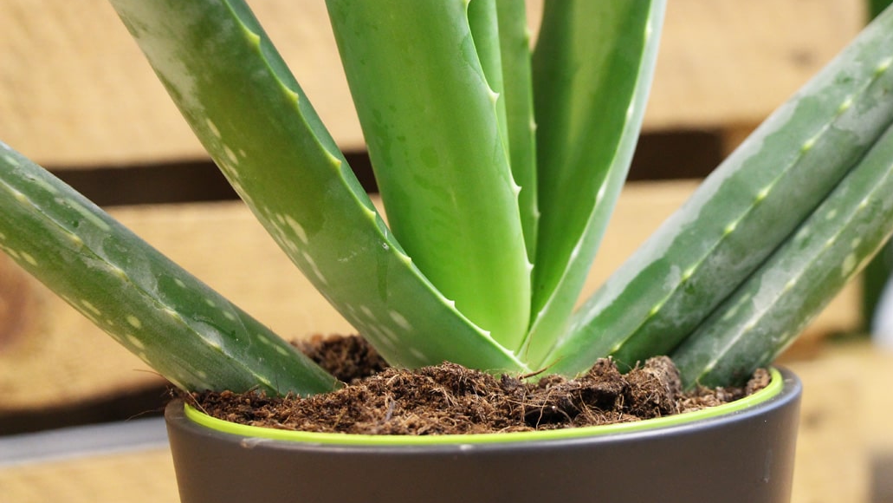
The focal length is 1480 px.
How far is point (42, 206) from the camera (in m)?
0.341
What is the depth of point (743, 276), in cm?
38.7
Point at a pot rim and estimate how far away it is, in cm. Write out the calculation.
Pixel: (482, 440)
Endpoints: (186, 419), (794, 377)
Size in pixels = sqrt((794 - 186)^2 + (419 - 377)^2) = 609 px
Physical size: about 13.5 cm
Depth = focal length * physical size / size in pixels = 1480 * 13.5 / 609 = 32.8 cm
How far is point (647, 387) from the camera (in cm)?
35.0
